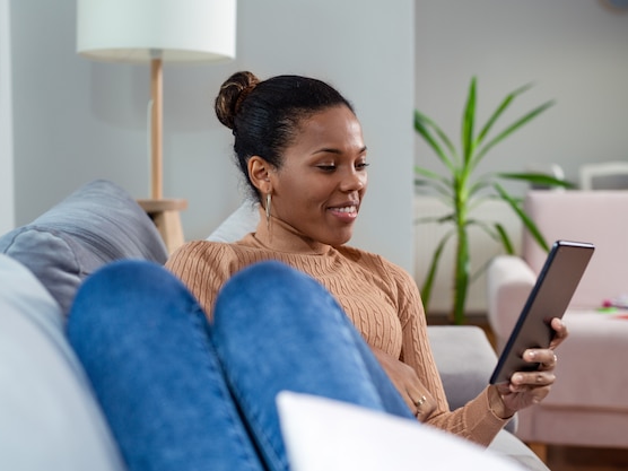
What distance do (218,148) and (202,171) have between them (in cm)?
8

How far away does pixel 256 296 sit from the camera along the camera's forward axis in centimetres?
89

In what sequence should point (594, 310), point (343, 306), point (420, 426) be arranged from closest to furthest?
point (420, 426)
point (343, 306)
point (594, 310)

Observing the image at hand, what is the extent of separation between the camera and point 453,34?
6.48m

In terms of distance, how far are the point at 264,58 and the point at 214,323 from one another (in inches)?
87.5

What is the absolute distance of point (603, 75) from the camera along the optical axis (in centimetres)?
648

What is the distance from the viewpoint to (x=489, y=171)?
6.48m

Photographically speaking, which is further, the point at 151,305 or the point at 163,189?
the point at 163,189

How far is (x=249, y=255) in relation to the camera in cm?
162

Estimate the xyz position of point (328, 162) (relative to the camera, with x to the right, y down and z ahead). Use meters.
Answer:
(0.02, -0.12, 1.64)

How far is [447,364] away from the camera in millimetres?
2248

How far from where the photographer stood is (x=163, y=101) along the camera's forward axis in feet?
10.1

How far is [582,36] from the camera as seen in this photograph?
6478 mm

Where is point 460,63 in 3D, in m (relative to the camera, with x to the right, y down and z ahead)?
(0.92, -1.08, 6.48)

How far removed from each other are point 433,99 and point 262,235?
494 cm

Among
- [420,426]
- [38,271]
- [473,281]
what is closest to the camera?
[420,426]

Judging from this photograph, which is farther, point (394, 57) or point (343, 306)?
point (394, 57)

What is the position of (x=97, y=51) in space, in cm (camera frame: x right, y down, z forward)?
(-56, -47, 265)

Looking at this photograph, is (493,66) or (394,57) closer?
(394,57)

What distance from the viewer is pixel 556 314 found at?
145cm

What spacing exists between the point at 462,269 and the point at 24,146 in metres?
2.35

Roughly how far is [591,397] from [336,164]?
1808mm

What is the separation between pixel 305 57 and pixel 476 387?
1267 millimetres
